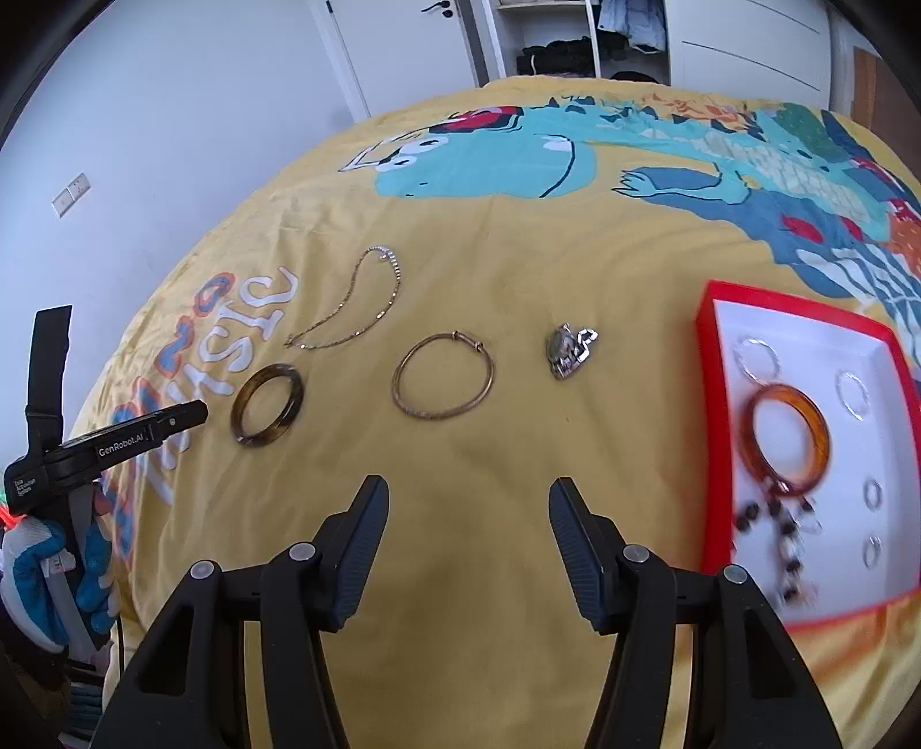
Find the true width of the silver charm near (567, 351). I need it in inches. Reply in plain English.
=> Maybe 1 in.
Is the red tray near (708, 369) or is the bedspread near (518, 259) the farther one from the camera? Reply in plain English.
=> Looks like the bedspread.
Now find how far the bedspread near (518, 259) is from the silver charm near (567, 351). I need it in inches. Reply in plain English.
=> I'd say 4 in.
